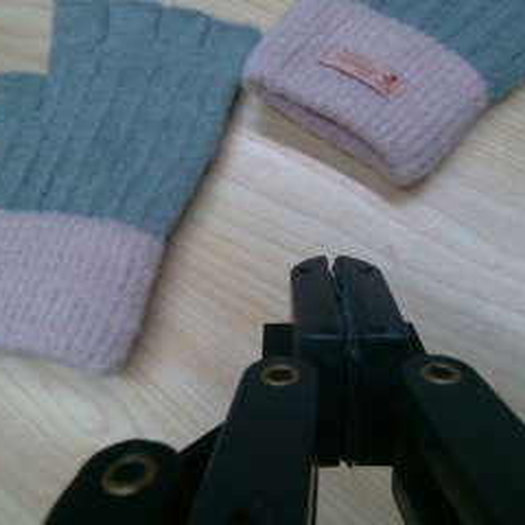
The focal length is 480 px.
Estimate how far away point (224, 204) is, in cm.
18.2
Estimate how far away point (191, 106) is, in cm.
18.8
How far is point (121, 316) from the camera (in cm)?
16.8
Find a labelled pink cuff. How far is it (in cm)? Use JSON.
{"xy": [359, 77], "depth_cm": 17.2}
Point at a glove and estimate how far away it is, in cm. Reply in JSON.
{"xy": [95, 136], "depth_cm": 18.6}
